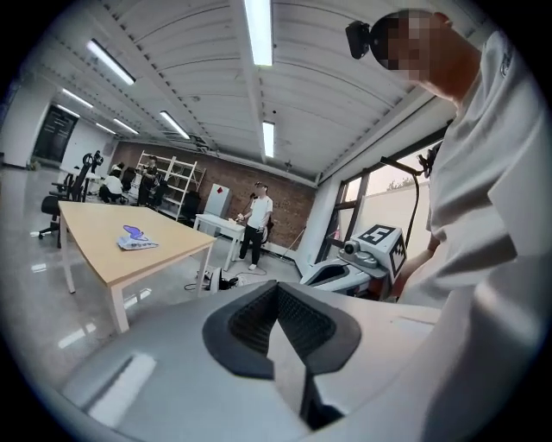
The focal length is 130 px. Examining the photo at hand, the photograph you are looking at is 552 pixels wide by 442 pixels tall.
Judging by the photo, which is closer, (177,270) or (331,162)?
(177,270)

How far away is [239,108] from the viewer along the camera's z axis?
6.883 feet

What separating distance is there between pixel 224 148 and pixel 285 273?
4673 mm

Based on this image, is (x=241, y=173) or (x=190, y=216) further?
(x=241, y=173)

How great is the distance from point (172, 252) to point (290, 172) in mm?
4278

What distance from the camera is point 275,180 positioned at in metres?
4.350

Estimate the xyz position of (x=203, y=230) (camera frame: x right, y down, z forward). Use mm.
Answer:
(-2225, 345, 3742)

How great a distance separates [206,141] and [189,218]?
2.617 metres

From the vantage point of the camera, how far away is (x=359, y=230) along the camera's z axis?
209.9 centimetres

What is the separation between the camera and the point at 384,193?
1.734m

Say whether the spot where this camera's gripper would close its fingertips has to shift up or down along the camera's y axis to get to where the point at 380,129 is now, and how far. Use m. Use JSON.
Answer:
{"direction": "up", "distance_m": 1.318}

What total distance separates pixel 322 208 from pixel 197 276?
3.148 m

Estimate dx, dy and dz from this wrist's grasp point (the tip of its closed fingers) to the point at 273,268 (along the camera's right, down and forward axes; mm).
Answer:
(-55, 1196, 3021)

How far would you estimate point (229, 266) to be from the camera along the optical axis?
2.418 metres

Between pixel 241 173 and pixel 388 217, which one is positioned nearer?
pixel 388 217

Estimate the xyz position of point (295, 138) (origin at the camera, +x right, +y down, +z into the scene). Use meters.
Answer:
(0.438, -1.794, 2.621)

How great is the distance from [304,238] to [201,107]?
4518mm

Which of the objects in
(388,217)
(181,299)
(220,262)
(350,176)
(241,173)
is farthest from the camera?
(241,173)

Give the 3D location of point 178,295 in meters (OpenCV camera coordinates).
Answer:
(-1.115, 0.886, 1.170)

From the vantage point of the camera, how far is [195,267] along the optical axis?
6.198ft

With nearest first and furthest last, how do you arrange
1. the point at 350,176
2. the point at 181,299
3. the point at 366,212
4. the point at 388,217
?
the point at 181,299 < the point at 388,217 < the point at 366,212 < the point at 350,176

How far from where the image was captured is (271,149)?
108.31 inches

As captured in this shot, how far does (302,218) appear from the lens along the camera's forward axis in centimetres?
436.1

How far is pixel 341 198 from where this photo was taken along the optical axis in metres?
3.098

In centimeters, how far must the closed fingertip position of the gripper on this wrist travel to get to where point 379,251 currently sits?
14.1

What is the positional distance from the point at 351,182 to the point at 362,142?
1254 mm

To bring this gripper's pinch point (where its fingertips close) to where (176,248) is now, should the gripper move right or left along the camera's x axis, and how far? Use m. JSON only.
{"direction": "left", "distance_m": 0.648}
